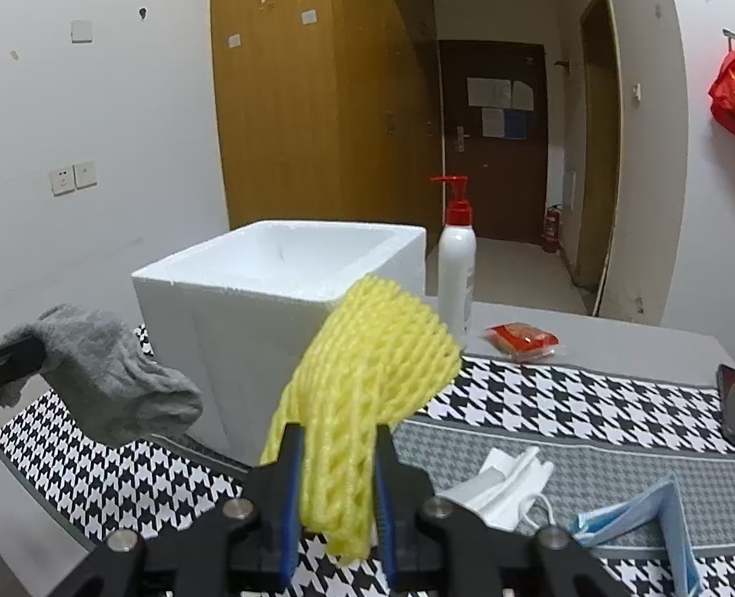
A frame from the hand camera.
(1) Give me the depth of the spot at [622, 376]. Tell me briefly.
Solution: Roughly 37.9 centimeters.
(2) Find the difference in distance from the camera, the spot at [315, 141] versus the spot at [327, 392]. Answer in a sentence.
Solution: My estimate is 131.4 centimeters.
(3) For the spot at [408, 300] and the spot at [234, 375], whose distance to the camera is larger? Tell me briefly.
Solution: Looks like the spot at [234, 375].
